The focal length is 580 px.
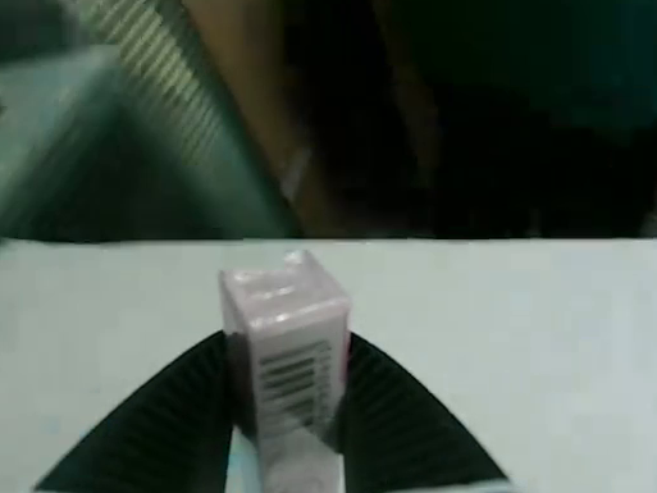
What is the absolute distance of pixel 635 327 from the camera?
1.291 feet

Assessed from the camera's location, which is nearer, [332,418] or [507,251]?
[332,418]

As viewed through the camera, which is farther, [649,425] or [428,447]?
[649,425]

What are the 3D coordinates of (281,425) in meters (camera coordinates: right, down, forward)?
(-0.010, 0.036, 0.116)

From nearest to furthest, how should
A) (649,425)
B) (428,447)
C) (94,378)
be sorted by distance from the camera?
1. (428,447)
2. (649,425)
3. (94,378)

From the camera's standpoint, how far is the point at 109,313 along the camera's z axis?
0.55m

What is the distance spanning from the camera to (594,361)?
38.6 cm

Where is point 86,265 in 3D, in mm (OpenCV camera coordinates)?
(-254, 20, 602)

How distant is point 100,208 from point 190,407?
92.6 centimetres

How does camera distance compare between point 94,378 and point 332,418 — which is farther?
point 94,378

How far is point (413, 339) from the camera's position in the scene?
0.43 metres

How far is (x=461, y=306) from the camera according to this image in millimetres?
442

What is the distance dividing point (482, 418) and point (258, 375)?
310 millimetres

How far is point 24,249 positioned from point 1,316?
9.6 cm

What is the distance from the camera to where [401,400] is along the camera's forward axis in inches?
4.16

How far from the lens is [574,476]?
1.126ft

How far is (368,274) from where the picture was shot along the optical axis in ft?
1.60

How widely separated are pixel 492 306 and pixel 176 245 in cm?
31.9

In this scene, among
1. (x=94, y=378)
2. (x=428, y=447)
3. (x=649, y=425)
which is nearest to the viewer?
(x=428, y=447)

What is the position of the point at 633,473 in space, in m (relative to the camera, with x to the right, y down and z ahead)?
(0.175, 0.130, 0.335)

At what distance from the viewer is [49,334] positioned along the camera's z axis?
1.806 ft

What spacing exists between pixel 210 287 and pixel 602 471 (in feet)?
1.12
